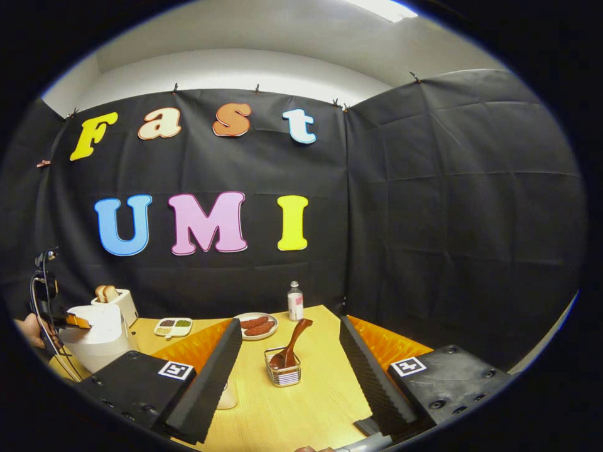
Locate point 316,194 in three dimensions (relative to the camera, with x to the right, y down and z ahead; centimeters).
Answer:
(8.5, -19.6, 108.3)

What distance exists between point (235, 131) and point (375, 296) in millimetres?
1230

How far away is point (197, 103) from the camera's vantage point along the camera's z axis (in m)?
0.780

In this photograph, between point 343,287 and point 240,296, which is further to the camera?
point 343,287

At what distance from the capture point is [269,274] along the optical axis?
93.6cm

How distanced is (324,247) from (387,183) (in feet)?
1.707

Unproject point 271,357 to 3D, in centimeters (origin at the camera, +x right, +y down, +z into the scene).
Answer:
(-7.3, 38.4, 40.9)

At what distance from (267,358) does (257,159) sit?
37.24 inches

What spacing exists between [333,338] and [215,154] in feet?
3.327

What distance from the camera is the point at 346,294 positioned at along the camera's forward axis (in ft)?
3.738

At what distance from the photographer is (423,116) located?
30.23 inches

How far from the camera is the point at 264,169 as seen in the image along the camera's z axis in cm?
95.5

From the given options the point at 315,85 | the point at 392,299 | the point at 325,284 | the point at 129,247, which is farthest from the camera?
the point at 315,85

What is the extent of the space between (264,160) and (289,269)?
25.23 inches

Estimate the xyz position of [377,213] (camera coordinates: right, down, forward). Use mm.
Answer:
(407, -79, 1015)

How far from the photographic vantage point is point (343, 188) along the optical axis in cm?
117.0

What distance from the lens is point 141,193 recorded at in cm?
67.5

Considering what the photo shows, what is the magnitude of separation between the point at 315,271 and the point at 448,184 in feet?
2.751

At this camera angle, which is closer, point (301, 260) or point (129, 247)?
point (129, 247)

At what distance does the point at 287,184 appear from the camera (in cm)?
100.7

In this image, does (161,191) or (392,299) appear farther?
(392,299)

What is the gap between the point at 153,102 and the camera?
2.110ft

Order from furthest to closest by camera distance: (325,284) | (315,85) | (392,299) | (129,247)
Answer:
(315,85)
(325,284)
(392,299)
(129,247)
